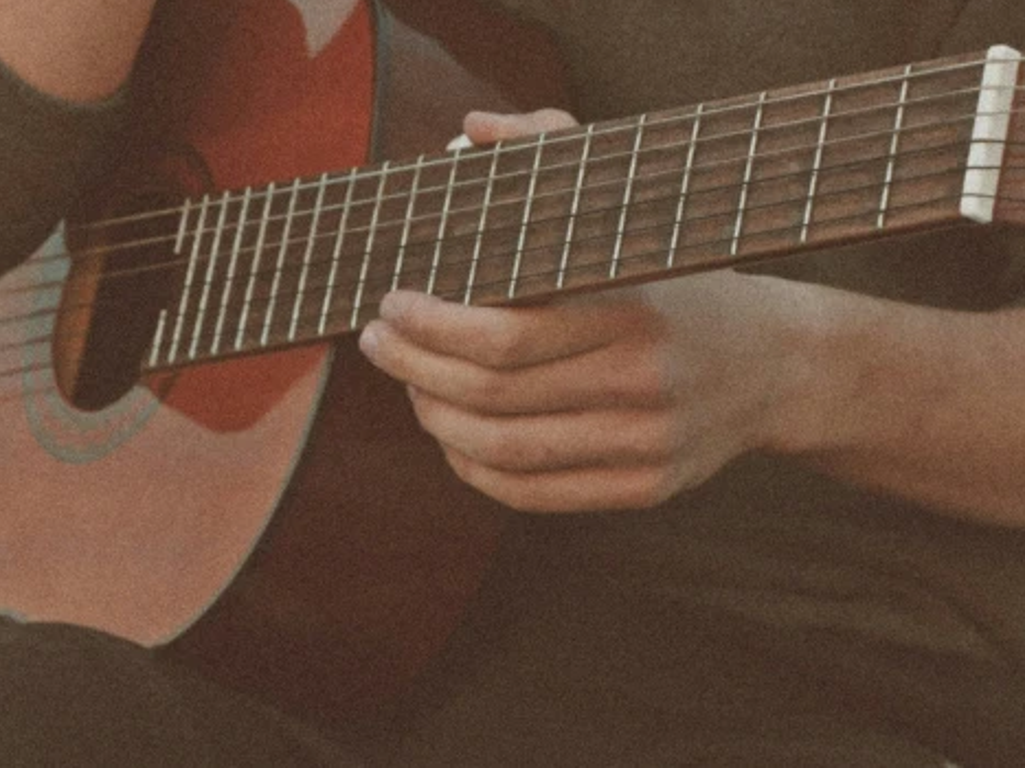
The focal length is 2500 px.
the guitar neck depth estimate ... 114.8 centimetres
